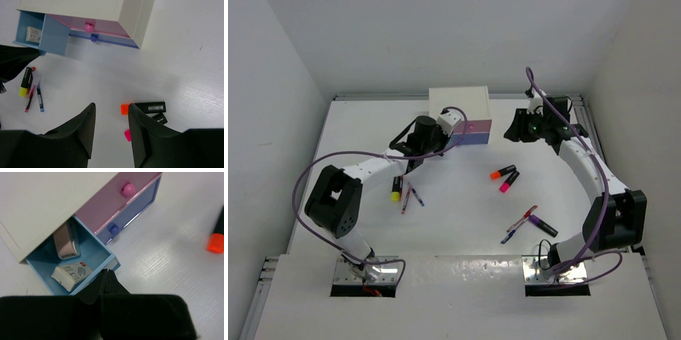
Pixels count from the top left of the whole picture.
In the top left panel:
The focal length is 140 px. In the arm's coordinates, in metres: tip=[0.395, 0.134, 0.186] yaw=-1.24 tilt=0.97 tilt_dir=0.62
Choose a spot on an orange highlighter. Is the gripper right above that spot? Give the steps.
Orange highlighter: at (143, 107)
Spot straight below the gripper: (144, 98)
Gap right in the picture ≈ -0.001 m
Gap up in the picture ≈ -0.019 m
Picture right, in the arm's axes = (cos(yaw), sin(yaw)) = (cos(-1.24), sin(-1.24)) = (0.325, -0.946)
Picture up, in the arm's axes = (-sin(yaw), cos(yaw)) = (0.946, 0.325)
Move = gap right × picture right + gap up × picture up = -0.001 × (0.325, -0.946) + (-0.019) × (0.946, 0.325) = (-0.018, -0.005) m
New position = tip + move = (0.395, 0.134) + (-0.018, -0.005) = (0.377, 0.129) m
Distance to move = √((-0.018)² + (-0.005)²) = 0.019 m
Lined up (within 0.02 m)? 0.019 < 0.02, so yes
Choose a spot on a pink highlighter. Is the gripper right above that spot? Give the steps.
Pink highlighter: at (126, 134)
Spot straight below the gripper: (144, 98)
Gap right in the picture ≈ -0.044 m
Gap up in the picture ≈ -0.088 m
Picture right, in the arm's axes = (cos(yaw), sin(yaw)) = (cos(-1.24), sin(-1.24)) = (0.325, -0.946)
Picture up, in the arm's axes = (-sin(yaw), cos(yaw)) = (0.946, 0.325)
Move = gap right × picture right + gap up × picture up = -0.044 × (0.325, -0.946) + (-0.088) × (0.946, 0.325) = (-0.098, 0.013) m
New position = tip + move = (0.395, 0.134) + (-0.098, 0.013) = (0.297, 0.147) m
Distance to move = √((-0.098)² + 0.013²) = 0.099 m
Lined up (within 0.02 m)? 0.099 ≥ 0.02, so no
